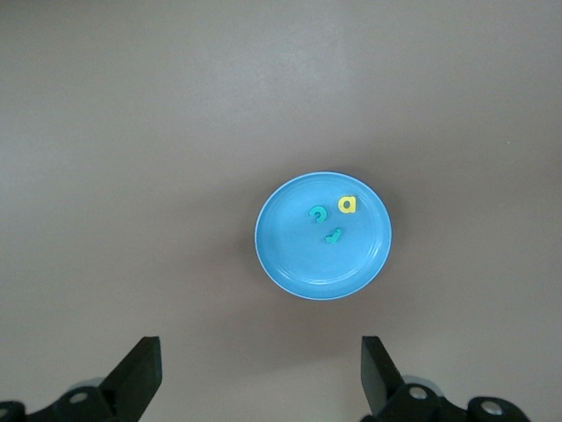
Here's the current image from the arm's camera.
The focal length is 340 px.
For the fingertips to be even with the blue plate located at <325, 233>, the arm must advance 13.7 in.
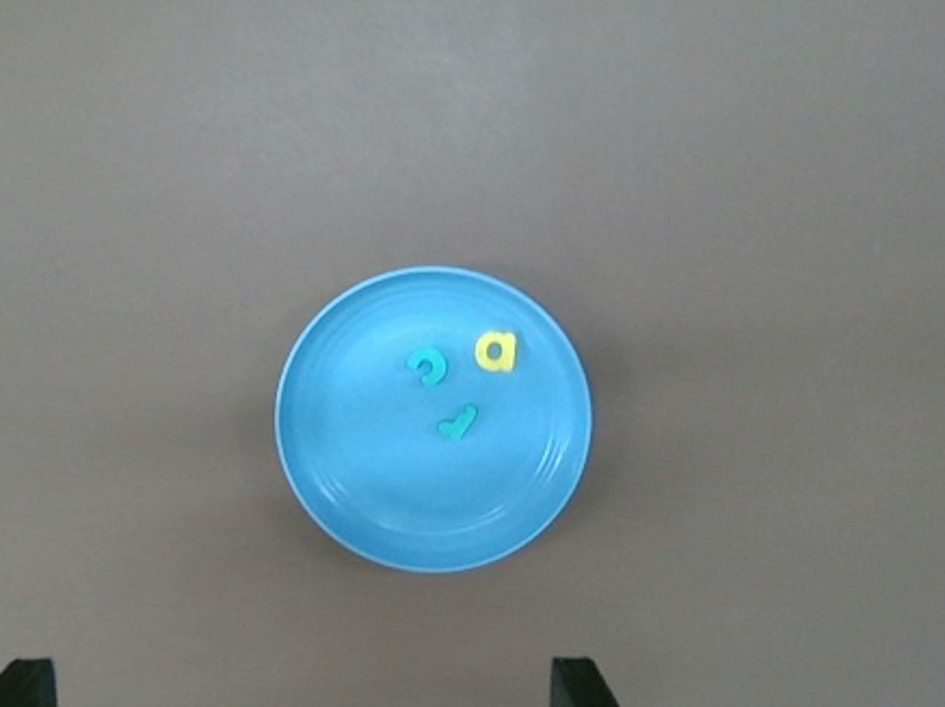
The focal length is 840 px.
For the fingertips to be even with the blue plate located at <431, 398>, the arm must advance 14.9 in.
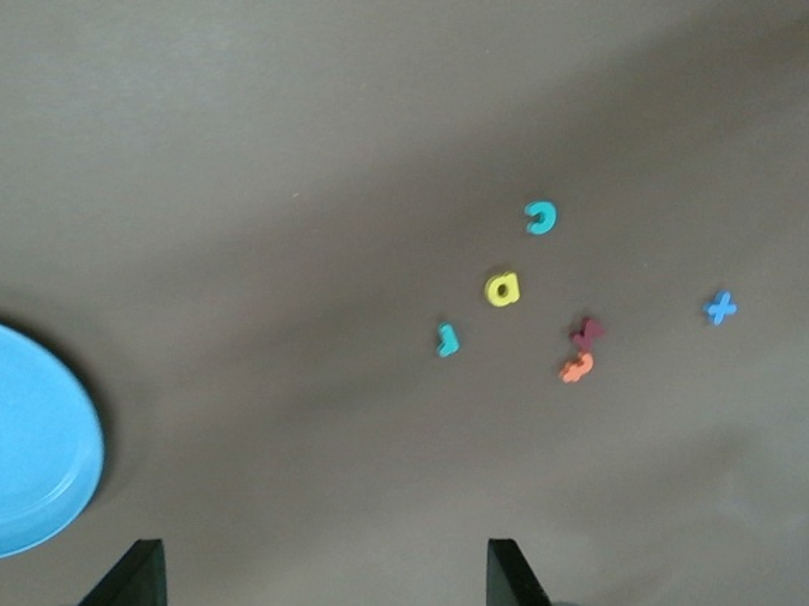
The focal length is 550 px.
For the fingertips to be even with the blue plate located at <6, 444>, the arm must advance 9.2 in.
